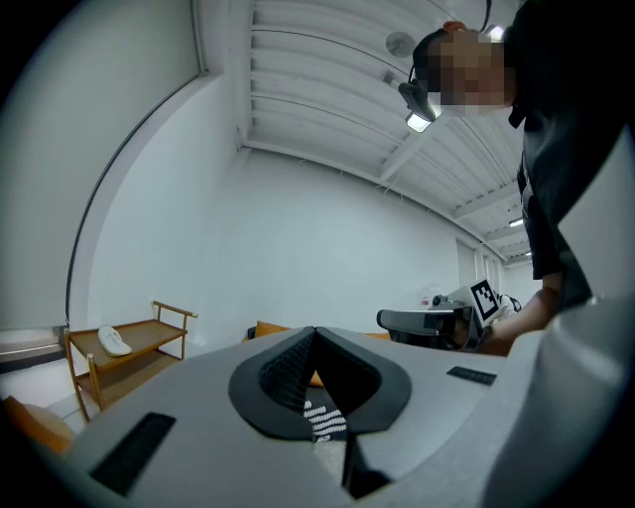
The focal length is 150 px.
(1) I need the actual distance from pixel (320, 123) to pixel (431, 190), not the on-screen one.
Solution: approx 190 centimeters
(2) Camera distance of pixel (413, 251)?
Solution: Somewhere near 185 centimeters.
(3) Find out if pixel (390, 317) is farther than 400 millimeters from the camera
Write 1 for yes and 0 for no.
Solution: 0
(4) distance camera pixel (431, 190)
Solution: Approximately 189 centimeters.
